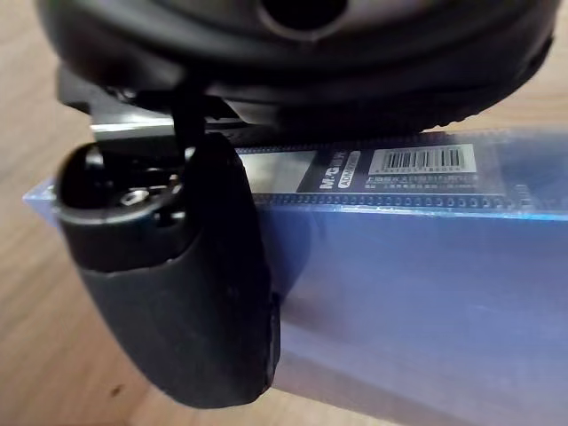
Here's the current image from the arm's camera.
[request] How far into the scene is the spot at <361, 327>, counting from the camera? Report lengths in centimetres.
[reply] Somewhere near 10.8 cm.
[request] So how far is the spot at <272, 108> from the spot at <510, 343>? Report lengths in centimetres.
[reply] Somewhere around 10.9 cm.
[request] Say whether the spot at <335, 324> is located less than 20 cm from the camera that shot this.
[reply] Yep
